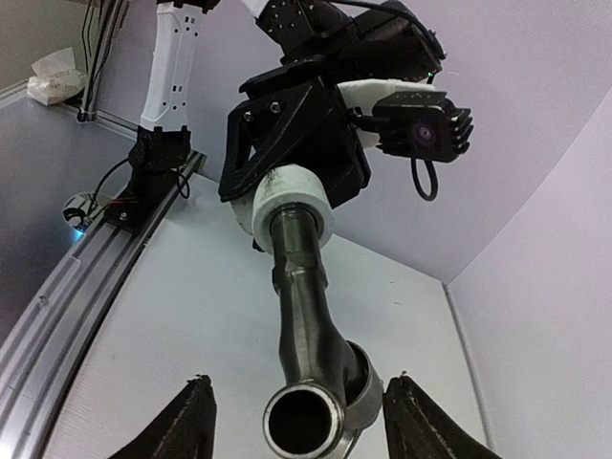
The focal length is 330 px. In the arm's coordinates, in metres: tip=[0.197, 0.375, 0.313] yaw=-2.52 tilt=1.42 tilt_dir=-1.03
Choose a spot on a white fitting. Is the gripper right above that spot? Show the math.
White fitting: pixel (292, 184)
Spot straight below the gripper: (306, 394)
Error right in the image: about -0.017 m
Error up in the image: about 0.084 m
Image right, in the arm's axes = (cos(yaw), sin(yaw)) = (cos(-2.52), sin(-2.52)) = (-0.813, -0.582)
Image up, in the arm's axes = (-sin(yaw), cos(yaw)) = (0.582, -0.813)
Move = error right * image right + error up * image up = -0.017 * (-0.813, -0.582) + 0.084 * (0.582, -0.813) = (0.063, -0.058) m
Target = tip + move = (0.197, 0.375) + (0.063, -0.058) = (0.260, 0.317) m
Length of the move = sqrt(0.063^2 + (-0.058)^2) = 0.086 m
Lined up (within 0.02 m)? 0.086 >= 0.02, so no
